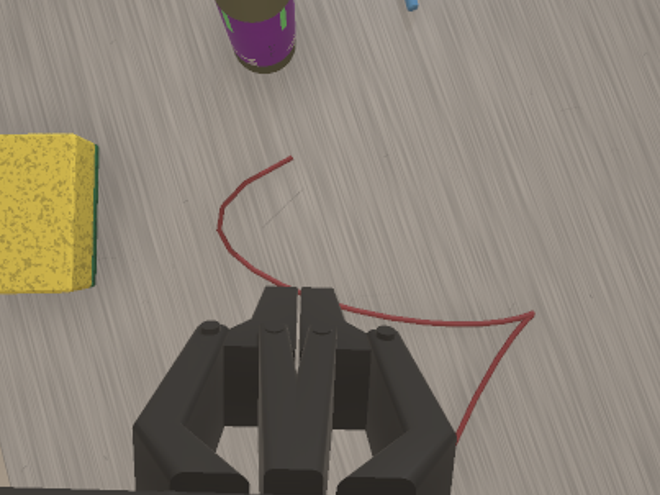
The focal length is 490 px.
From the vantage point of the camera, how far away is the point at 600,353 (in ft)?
1.119

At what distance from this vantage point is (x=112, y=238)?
0.321 metres

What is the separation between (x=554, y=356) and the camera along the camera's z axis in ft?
1.113

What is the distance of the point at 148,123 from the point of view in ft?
1.054

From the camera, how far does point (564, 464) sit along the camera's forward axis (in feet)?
1.118

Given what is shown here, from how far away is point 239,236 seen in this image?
1.070 feet

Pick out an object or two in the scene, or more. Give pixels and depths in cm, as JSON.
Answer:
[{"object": "sponge", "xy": [33, 213], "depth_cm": 28.3}]

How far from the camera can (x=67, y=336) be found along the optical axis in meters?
0.321
